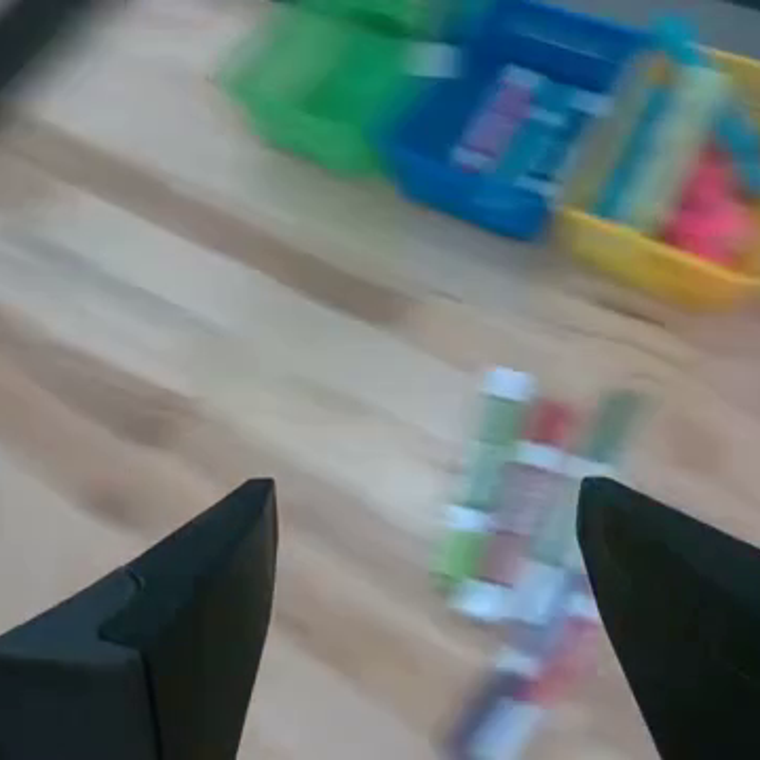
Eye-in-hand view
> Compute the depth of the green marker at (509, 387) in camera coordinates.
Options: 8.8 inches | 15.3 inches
15.3 inches
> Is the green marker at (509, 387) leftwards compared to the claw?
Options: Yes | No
No
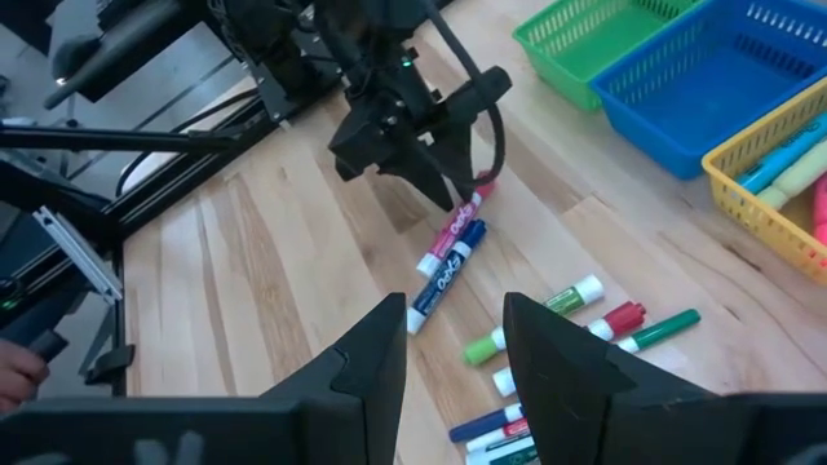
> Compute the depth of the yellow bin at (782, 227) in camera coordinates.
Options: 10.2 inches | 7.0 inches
10.2 inches
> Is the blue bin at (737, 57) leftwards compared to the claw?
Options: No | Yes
No
